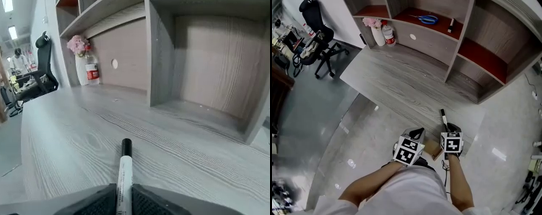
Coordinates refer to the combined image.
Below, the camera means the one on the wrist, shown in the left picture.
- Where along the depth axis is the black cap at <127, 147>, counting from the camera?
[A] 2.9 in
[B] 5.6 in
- [B] 5.6 in
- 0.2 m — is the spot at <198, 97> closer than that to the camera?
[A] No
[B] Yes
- [A] No
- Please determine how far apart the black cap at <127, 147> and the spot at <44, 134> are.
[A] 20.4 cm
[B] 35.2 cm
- [A] 20.4 cm
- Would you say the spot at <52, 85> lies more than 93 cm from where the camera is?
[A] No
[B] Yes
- [B] Yes
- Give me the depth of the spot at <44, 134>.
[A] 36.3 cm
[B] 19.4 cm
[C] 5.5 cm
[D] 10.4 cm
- [B] 19.4 cm
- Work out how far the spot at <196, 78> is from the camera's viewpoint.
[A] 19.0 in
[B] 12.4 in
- [B] 12.4 in
